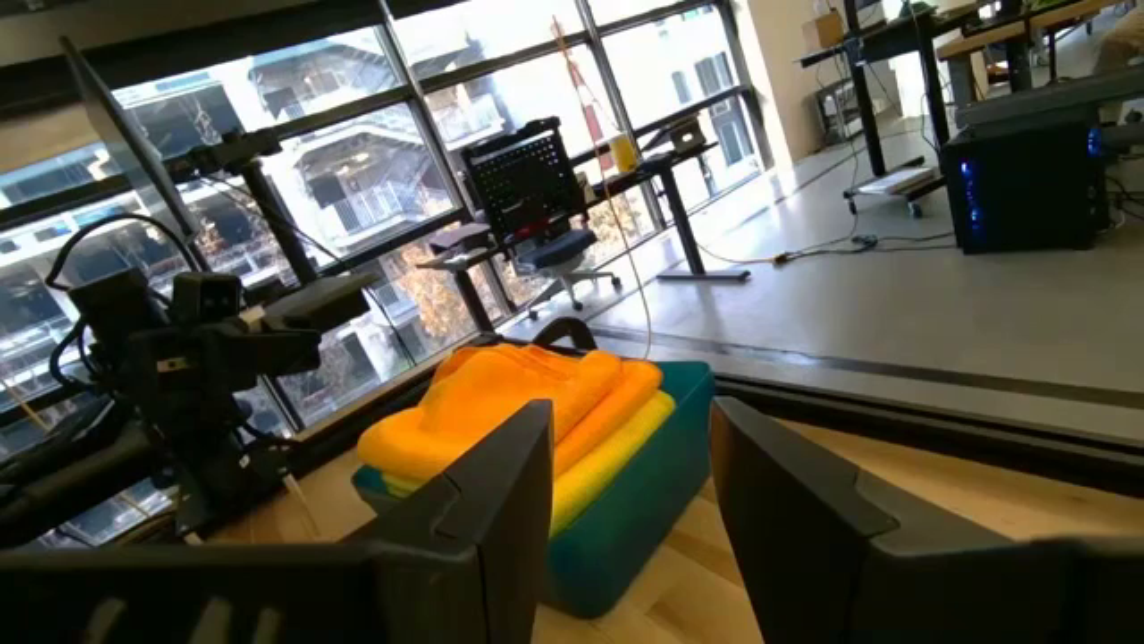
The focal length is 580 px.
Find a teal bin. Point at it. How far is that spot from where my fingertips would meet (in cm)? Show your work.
Where the fingertips would meet: pixel (641, 423), depth ≈ 10.9 cm
Teal bin: pixel (605, 544), depth ≈ 31.9 cm
Ahead = object depth − fingertip depth = 31.9 − 10.9 = 21.0 cm
Right of the fingertips ≈ 0.0 cm
Down from the fingertips ≈ 10.3 cm
Total distance = √(ahead² + right² + down²) = √(21.0² + 0.0² + 10.3²) = 23.4 cm
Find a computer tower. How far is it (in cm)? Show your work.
Pixel: (1023, 170)
Edge pixels: (1021, 123), (1028, 250)
Size in pixels = √((1028 − 1021)² + (250 − 123)²) = 127 px
Actual size ≈ 51.1 cm
Depth = focal length × actual size ÷ size in pixels = 580 × 51.1 ÷ 127 = 233.4 cm
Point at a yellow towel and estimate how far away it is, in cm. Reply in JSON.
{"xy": [578, 485], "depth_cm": 33.2}
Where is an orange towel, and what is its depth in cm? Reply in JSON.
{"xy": [597, 387], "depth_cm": 39.1}
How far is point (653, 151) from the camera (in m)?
3.16
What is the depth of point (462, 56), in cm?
366.3
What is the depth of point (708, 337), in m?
2.73
